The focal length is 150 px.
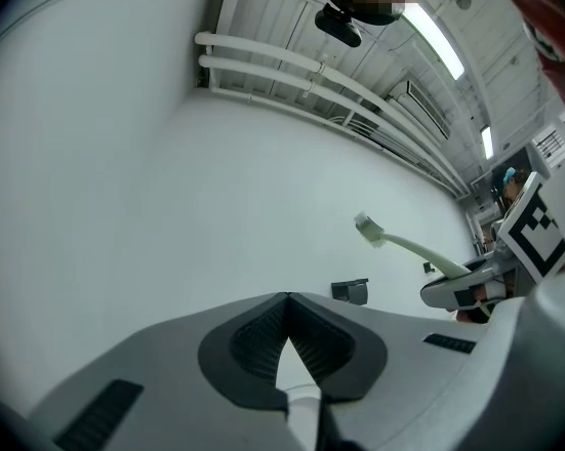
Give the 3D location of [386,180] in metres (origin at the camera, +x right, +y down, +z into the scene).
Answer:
(1.089, -0.464, 1.394)

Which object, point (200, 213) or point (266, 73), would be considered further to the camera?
point (266, 73)

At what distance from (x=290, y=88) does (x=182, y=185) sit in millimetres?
1506

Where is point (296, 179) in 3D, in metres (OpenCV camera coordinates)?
(0.089, -0.289, 0.949)

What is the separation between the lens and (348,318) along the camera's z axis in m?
0.070

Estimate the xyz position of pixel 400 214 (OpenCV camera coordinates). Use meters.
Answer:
(1.121, -0.092, 1.246)

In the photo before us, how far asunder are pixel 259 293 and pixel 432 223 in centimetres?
220.3

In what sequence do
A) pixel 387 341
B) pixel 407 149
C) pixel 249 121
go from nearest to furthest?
pixel 387 341, pixel 249 121, pixel 407 149

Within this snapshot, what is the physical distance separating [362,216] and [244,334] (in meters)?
0.425

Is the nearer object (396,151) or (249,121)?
(249,121)

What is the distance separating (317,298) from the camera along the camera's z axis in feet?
0.323

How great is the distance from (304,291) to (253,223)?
15.74 inches

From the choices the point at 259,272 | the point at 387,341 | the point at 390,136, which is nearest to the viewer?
the point at 387,341

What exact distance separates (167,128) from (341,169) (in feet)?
4.312

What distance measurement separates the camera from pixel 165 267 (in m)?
0.541

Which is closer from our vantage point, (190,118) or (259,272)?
(259,272)

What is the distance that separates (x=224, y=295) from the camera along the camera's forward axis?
582 millimetres

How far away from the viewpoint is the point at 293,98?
55.17 inches

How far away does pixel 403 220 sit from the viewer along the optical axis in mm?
1228

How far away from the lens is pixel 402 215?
125.6cm

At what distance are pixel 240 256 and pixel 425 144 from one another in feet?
8.550

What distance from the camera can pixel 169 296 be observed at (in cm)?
50.7

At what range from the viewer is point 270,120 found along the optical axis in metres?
1.130
